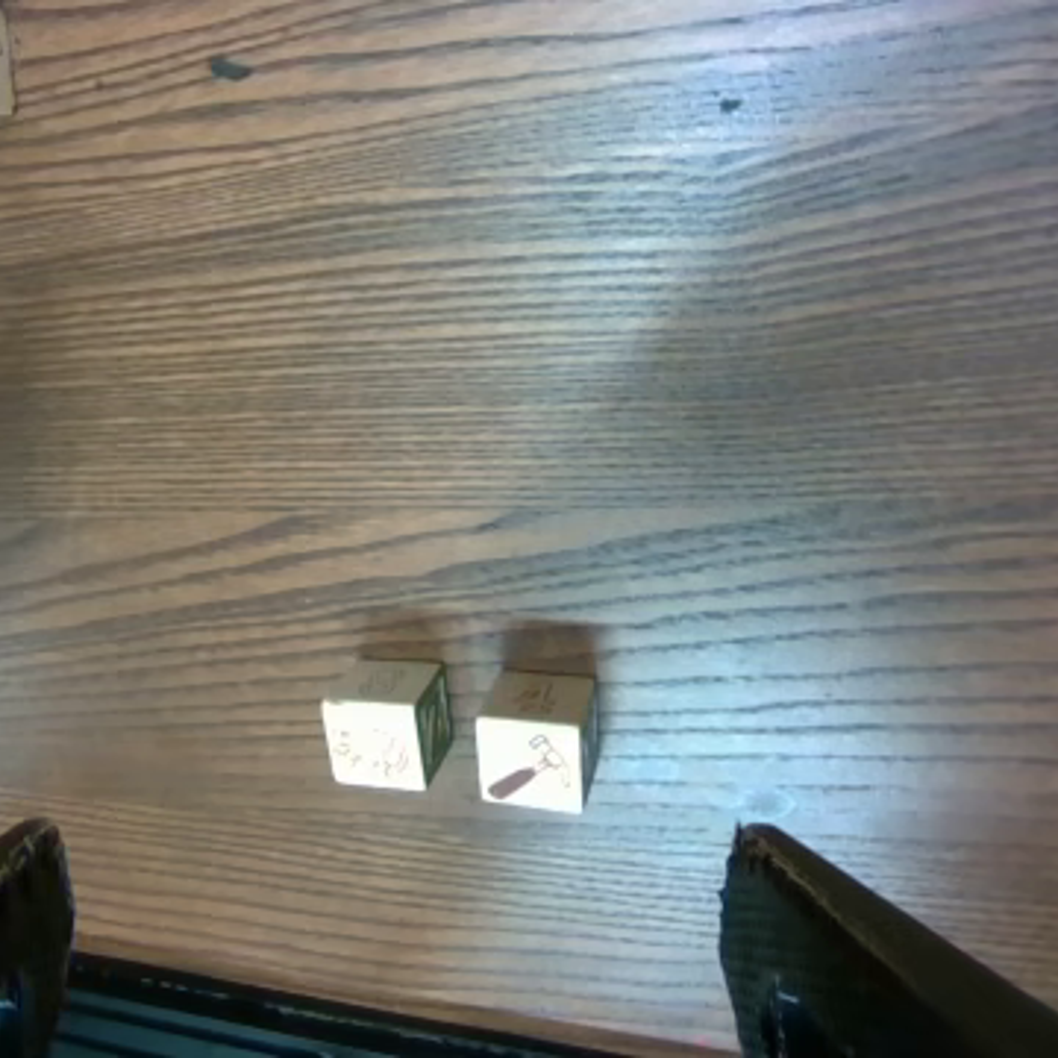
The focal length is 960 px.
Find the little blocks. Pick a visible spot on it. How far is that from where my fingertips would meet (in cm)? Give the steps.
Where the fingertips would meet: at (389, 875), depth ~ 9.5 cm
Little blocks: at (386, 730), depth ~ 28.7 cm
Forward = object depth - fingertip depth = 28.7 - 9.5 = 19.2 cm
Right of the fingertips ~ -0.1 cm
Down from the fingertips ~ 2.7 cm
Total distance = sqrt(forward**2 + right**2 + down**2) = sqrt(19.2**2 + (-0.1)**2 + 2.7**2) = 19.4 cm
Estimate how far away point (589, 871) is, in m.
0.32
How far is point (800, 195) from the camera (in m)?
0.23
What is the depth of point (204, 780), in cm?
36.4
